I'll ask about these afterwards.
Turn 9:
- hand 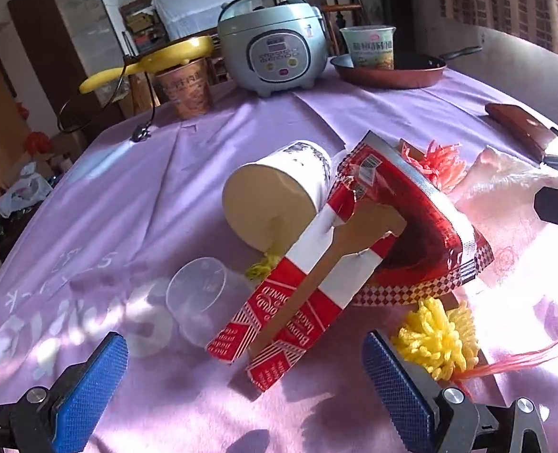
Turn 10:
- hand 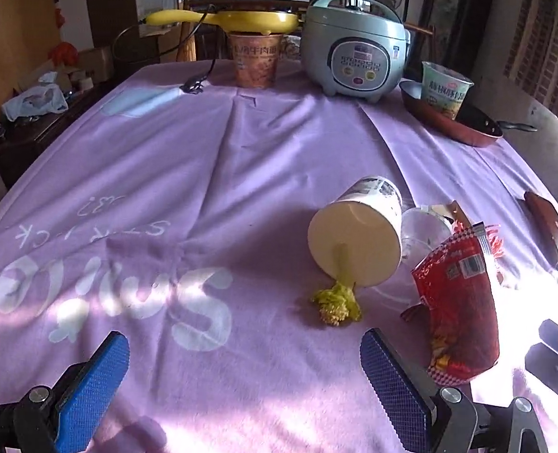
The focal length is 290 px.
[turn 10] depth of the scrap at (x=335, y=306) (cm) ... 19
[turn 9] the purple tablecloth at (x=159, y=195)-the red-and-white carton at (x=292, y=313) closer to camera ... red-and-white carton
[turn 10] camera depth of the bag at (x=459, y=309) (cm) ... 17
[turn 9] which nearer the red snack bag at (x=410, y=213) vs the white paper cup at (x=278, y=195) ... red snack bag
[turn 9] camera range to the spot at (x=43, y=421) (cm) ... 4
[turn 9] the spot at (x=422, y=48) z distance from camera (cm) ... 136
